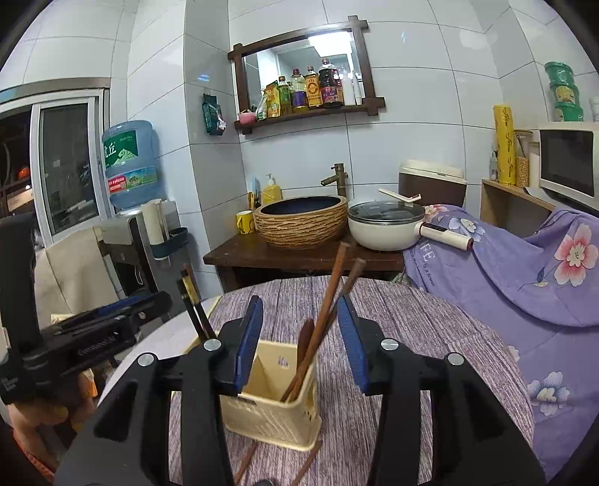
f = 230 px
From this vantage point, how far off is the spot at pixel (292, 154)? around 44.5 inches
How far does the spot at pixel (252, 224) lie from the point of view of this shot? around 46.1 inches
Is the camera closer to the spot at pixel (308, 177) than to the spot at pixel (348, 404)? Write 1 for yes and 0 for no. 0
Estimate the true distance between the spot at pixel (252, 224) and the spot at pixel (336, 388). around 38.2 inches
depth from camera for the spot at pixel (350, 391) around 11.5 inches
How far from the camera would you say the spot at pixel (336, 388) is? around 11.9 inches
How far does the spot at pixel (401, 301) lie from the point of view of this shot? around 18.8 inches
